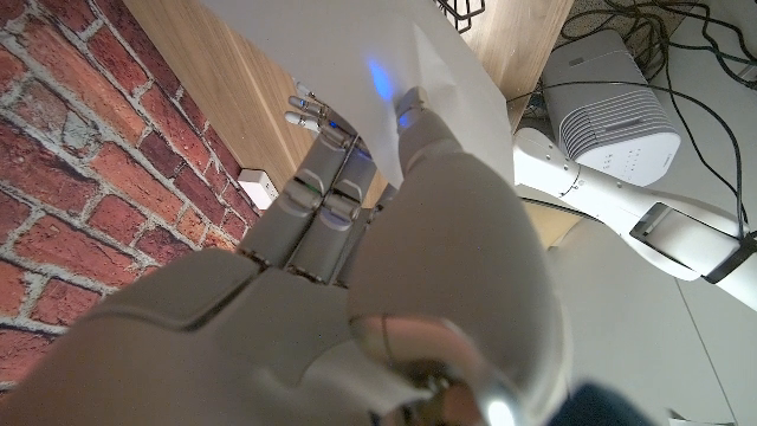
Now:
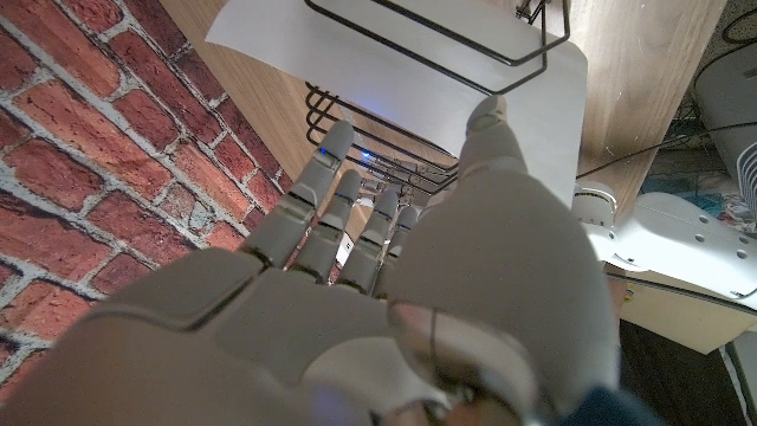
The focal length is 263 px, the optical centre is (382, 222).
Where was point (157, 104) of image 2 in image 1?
out of view
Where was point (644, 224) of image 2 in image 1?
[521, 148]
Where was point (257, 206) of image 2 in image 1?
[155, 130]
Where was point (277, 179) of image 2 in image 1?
[178, 100]
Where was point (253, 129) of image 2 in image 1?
[140, 26]
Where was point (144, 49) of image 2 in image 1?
out of view
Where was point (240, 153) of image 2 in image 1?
[126, 56]
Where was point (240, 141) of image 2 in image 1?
[124, 39]
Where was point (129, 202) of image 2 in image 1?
out of view
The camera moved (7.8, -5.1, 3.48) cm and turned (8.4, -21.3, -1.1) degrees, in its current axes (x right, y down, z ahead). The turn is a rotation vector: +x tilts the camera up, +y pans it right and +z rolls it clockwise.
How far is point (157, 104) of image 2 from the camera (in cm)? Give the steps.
Match in image 1: out of view, so can't triangulate
Depth by eye ≈ 45.1 cm
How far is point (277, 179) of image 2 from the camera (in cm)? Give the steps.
Match in image 1: (178, 100)
Lens distortion: small, but non-square pixels can throw off triangulation
Depth by eye ≈ 67.3 cm
